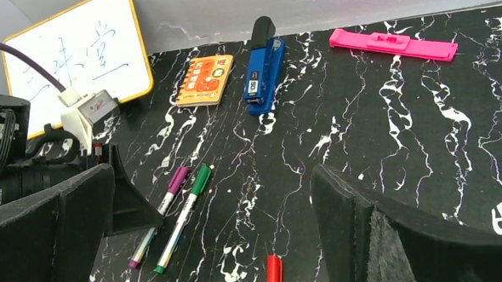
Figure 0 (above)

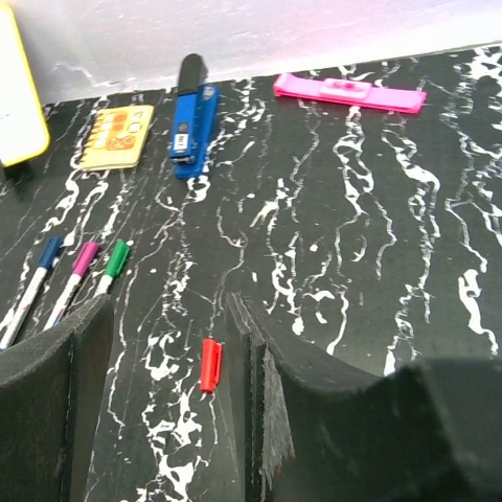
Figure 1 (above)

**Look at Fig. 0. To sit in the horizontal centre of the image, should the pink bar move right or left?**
Left

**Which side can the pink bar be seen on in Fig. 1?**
Right

